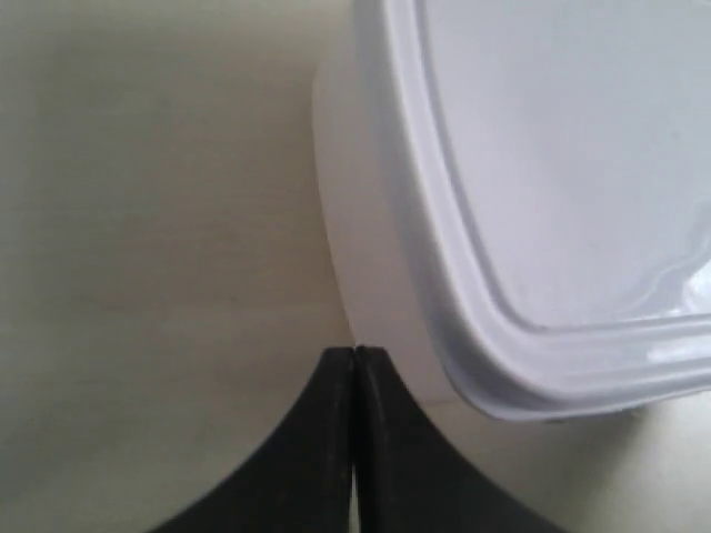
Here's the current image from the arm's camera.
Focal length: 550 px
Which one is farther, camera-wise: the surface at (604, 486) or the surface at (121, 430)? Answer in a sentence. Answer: That would be the surface at (604, 486).
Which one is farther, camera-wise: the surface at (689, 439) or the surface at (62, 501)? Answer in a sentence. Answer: That would be the surface at (689, 439).
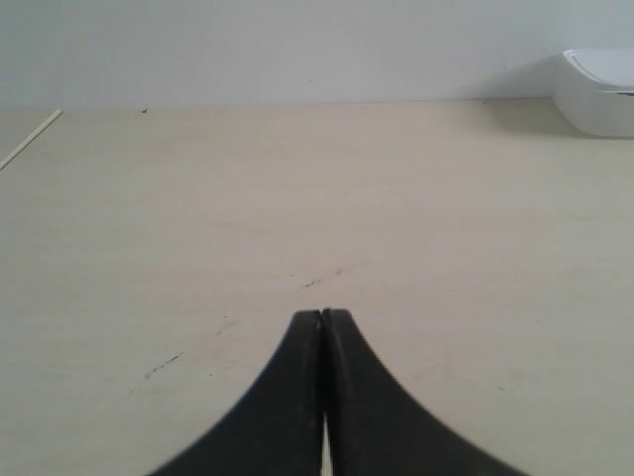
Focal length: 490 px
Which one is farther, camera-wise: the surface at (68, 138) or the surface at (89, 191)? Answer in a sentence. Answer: That would be the surface at (68, 138).
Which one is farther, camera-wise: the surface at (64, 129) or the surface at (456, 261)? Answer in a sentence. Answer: That would be the surface at (64, 129).
